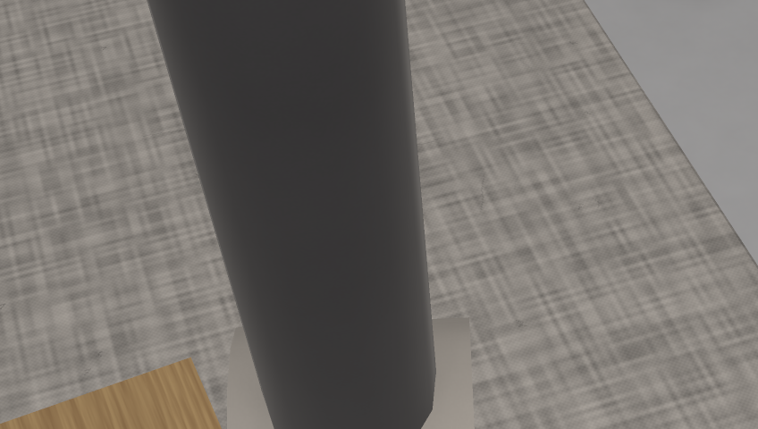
whats closer to the camera pixel (x=419, y=95) or pixel (x=178, y=7)
Reply in plain English. Answer: The nearer to the camera, of pixel (x=419, y=95) and pixel (x=178, y=7), is pixel (x=178, y=7).
whats closer to the camera pixel (x=419, y=196) or pixel (x=176, y=37)
Reply in plain English. Answer: The nearer to the camera, of pixel (x=419, y=196) and pixel (x=176, y=37), is pixel (x=176, y=37).
whats closer to the camera pixel (x=291, y=59) or pixel (x=66, y=365)
Reply in plain English. Answer: The nearer to the camera, of pixel (x=291, y=59) and pixel (x=66, y=365), is pixel (x=291, y=59).
